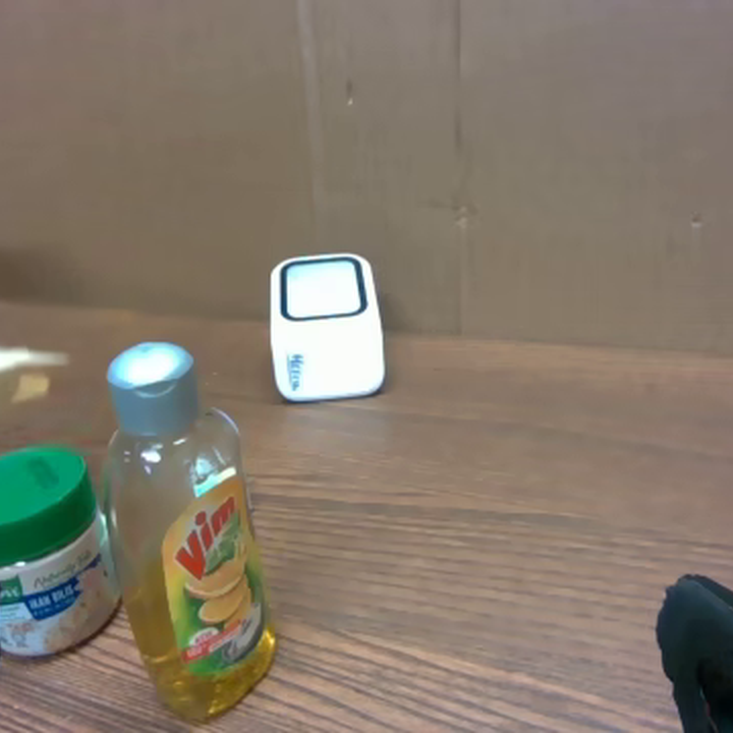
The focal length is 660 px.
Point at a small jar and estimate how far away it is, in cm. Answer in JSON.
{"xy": [19, 516], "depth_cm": 29.4}
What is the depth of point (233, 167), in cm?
67.1
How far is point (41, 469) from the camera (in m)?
0.328
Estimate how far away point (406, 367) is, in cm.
59.2
